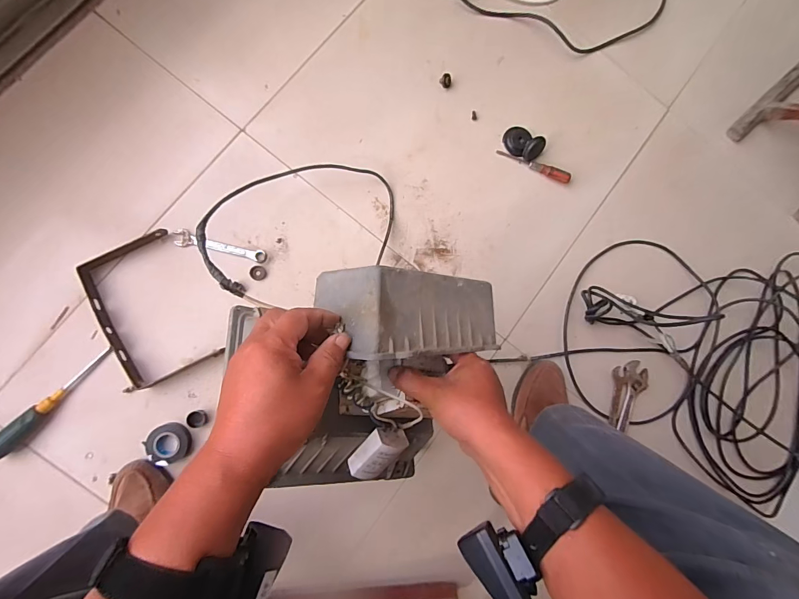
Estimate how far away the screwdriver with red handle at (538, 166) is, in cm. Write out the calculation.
Edges: (496, 150), (570, 181)
Real span across the view ≈ 15.2 cm
Span in the image = sqrt((570 - 496)^2 + (181 - 150)^2) = 80 px
Focal length ≈ 390 px
Distance = focal length * real span / span in the image = 390 * 15.2 / 80 = 74.1 cm
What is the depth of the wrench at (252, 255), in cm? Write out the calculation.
Edges: (170, 235), (267, 254)
Real span across the view ≈ 16.6 cm
Span in the image = sqrt((267 - 170)^2 + (254 - 235)^2) = 99 px
Distance = focal length * real span / span in the image = 390 * 16.6 / 99 = 65.4 cm
